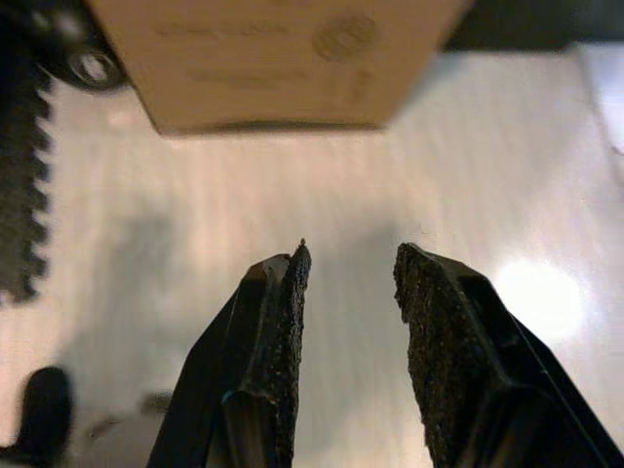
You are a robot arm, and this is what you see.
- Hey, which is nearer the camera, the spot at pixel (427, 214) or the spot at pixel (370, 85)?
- the spot at pixel (370, 85)
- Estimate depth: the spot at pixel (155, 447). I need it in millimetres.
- 59 millimeters
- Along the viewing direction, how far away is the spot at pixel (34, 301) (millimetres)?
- 600 millimeters
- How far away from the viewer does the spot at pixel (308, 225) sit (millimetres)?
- 683 millimeters
